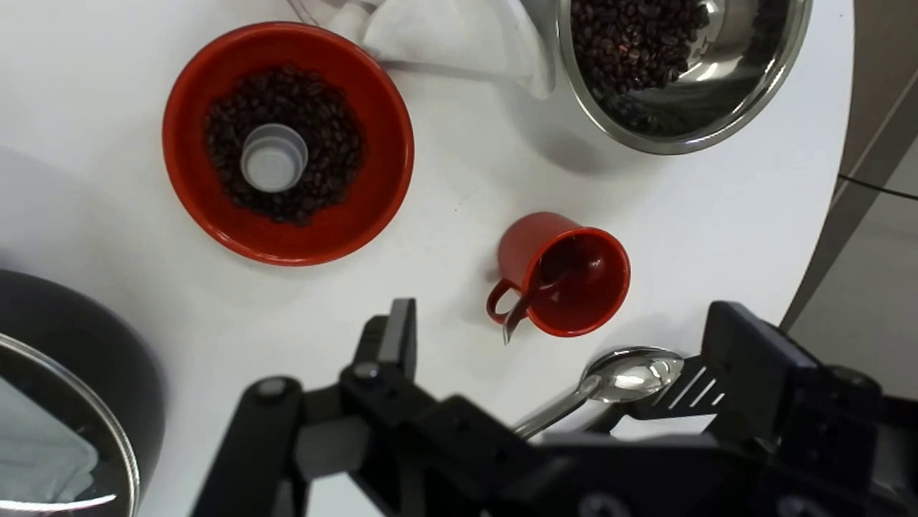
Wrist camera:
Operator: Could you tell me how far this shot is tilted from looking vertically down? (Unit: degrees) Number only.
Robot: 23
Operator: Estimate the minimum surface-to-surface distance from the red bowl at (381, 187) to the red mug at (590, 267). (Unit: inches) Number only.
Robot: 4
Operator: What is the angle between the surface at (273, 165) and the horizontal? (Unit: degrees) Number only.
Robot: 8
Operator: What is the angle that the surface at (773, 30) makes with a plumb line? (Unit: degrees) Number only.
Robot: 11
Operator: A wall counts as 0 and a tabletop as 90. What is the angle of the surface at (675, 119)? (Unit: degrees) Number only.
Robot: 23
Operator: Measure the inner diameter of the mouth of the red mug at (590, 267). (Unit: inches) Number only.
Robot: 3
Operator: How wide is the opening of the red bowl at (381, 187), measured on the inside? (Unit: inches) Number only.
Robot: 6
